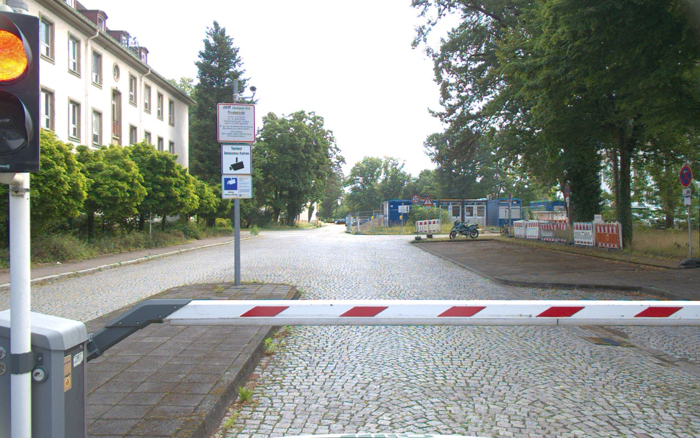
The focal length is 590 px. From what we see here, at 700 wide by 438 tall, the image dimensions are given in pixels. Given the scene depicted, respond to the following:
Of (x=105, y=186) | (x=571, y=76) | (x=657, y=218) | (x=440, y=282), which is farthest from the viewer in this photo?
(x=657, y=218)

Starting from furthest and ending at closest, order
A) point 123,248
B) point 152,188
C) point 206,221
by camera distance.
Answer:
point 206,221 > point 152,188 > point 123,248

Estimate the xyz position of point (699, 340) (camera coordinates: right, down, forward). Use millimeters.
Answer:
(4740, 1642, 8118)

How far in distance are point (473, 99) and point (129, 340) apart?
36.6 metres

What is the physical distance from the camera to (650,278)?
46.9 feet

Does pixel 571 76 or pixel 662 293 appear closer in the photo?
pixel 662 293

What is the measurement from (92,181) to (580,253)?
63.1 ft

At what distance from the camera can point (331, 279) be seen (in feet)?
50.4

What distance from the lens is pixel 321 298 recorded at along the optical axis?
11472 mm

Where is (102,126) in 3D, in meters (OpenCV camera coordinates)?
(-15.71, -5.26, 36.49)

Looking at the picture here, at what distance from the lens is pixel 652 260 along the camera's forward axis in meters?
19.4

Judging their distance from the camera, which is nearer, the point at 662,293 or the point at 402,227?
the point at 662,293

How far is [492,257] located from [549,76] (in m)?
10.3

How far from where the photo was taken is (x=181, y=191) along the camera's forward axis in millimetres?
30814

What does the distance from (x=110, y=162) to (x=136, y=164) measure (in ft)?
3.87

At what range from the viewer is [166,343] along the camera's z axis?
6471 millimetres

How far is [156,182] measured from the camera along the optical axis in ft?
97.6

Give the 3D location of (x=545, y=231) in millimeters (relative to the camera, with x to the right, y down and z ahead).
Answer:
(10685, 850, 33162)

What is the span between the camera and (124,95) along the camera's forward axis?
40.2 metres

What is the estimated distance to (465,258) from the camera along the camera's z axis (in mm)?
23762

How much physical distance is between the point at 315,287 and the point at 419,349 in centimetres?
606

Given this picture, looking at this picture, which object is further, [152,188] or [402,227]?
[402,227]

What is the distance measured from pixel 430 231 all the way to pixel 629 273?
34600 millimetres
